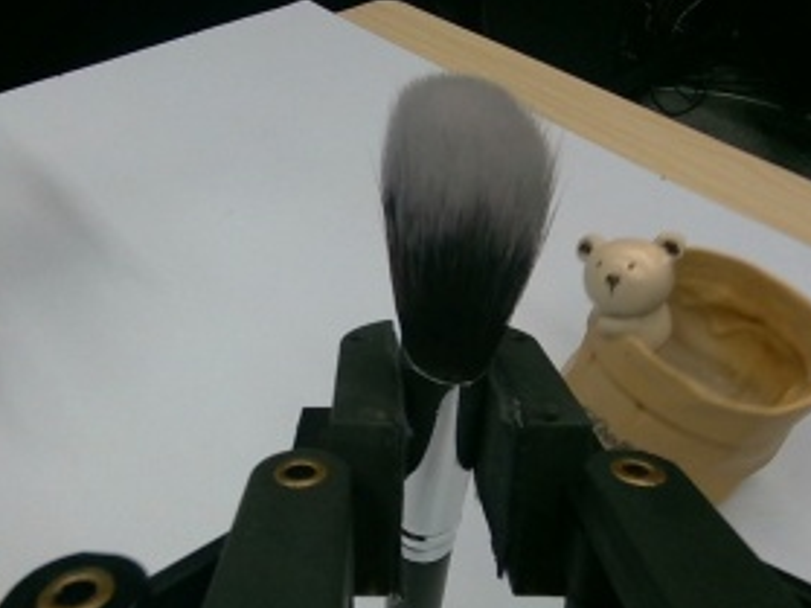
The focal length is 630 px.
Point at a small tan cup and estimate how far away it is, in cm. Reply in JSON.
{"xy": [722, 373], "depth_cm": 25.2}
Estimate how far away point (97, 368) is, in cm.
30.5
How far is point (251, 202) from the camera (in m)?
0.392
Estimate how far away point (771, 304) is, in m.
0.223
